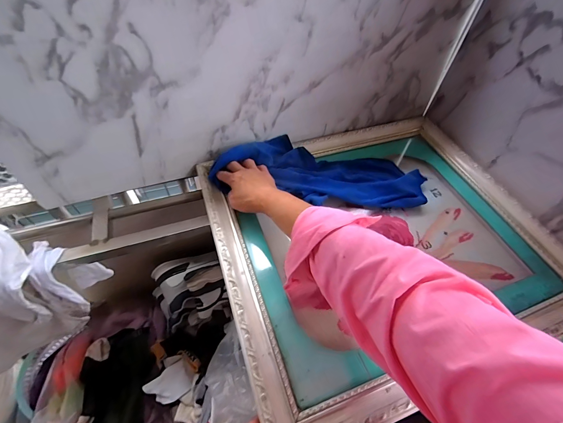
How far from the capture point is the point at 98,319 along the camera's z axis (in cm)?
70.4

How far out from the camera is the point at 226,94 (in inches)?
18.00

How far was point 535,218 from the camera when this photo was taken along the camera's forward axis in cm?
48.2

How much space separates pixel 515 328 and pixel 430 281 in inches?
2.38

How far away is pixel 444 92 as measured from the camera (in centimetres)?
61.4

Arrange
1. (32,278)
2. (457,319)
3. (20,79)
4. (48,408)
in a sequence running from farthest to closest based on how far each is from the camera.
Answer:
(48,408), (32,278), (20,79), (457,319)

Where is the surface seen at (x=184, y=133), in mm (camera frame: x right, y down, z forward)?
(-168, -135, 481)

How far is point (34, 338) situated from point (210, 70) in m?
0.634

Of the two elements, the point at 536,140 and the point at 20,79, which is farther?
the point at 536,140

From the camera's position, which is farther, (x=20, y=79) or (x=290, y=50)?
(x=290, y=50)

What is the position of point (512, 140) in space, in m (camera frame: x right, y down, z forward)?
(0.425, -0.130, 0.514)

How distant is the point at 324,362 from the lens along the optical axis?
0.352 m

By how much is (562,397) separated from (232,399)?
1.390 feet

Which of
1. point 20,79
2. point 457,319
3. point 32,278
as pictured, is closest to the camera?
point 457,319

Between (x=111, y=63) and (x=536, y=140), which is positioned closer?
(x=111, y=63)

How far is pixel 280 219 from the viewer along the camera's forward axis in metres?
0.382

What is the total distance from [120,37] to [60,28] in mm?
62

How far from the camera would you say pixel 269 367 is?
34.0 cm

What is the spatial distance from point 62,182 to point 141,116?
0.177 m

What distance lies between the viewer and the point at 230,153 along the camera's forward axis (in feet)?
1.629

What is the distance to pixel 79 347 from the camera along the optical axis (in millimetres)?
656

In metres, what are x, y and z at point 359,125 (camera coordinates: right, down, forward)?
(0.174, -0.191, 0.620)

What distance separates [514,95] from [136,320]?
37.17 inches
